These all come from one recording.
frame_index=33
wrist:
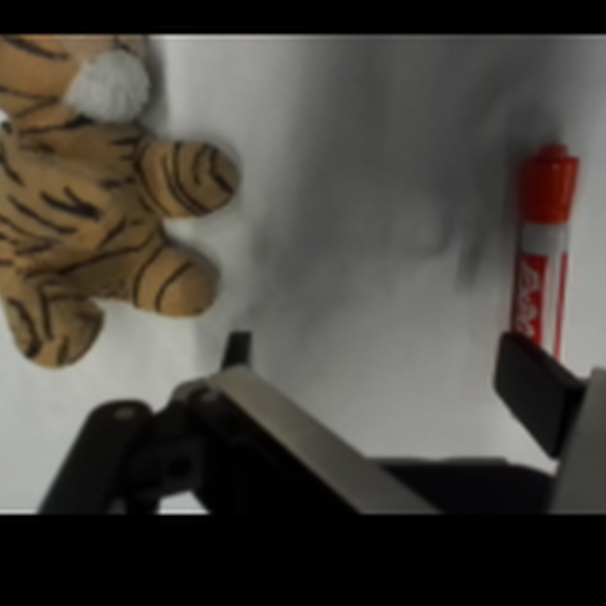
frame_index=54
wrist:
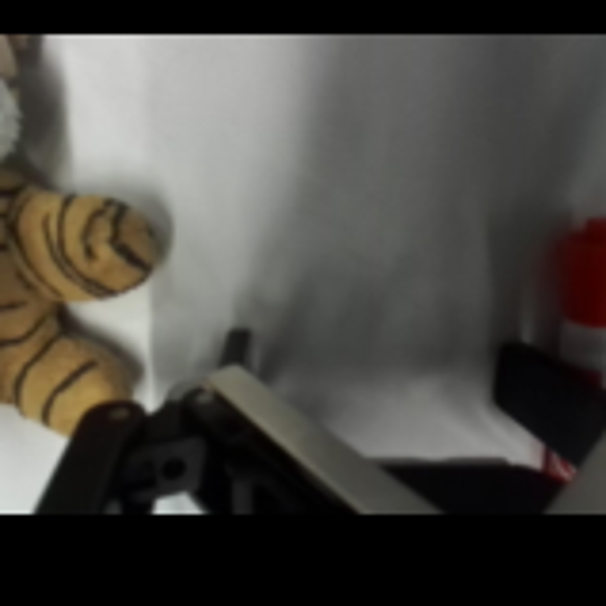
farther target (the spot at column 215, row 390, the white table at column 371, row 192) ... the white table at column 371, row 192
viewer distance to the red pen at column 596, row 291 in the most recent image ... 13.1 cm
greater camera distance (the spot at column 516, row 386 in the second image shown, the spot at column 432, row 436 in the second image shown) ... the spot at column 432, row 436 in the second image shown
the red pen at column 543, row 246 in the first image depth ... 19.3 cm
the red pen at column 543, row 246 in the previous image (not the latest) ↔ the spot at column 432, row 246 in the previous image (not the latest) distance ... 4.3 cm
